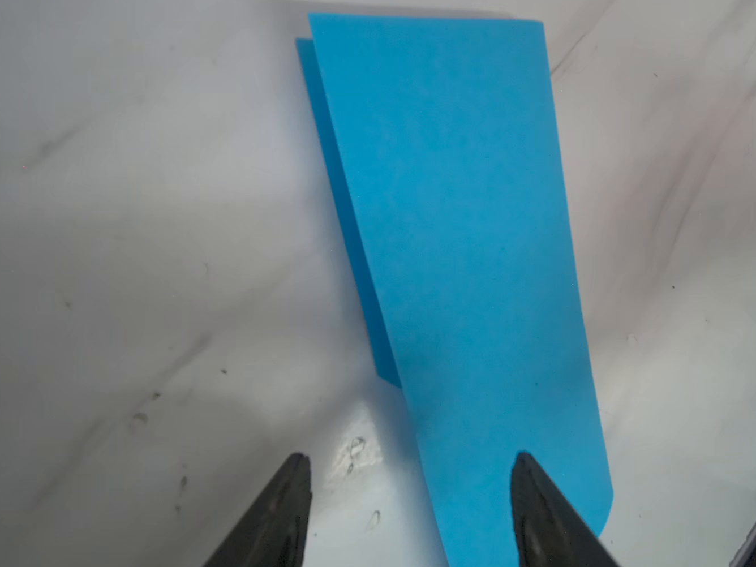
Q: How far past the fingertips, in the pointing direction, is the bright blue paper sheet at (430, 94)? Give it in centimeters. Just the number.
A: 6.3
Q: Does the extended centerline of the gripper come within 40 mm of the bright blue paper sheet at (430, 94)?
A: no
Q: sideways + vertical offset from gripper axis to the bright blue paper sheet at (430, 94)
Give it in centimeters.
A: right by 0.7 and up by 7.8
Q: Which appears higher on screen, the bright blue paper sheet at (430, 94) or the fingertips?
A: the bright blue paper sheet at (430, 94)
